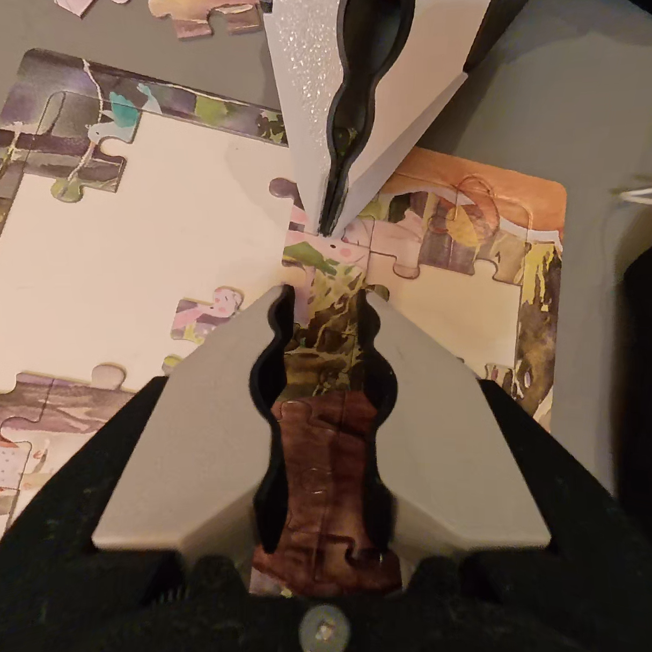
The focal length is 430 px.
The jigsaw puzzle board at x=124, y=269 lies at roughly 15.2 cm from the camera.
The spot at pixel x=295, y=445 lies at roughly 14.5 cm from the camera.
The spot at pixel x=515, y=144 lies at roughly 18.5 cm from the camera.
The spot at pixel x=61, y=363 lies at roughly 14.2 cm from the camera.
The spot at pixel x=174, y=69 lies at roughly 17.2 cm from the camera.
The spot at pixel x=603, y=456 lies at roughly 15.9 cm from the camera.
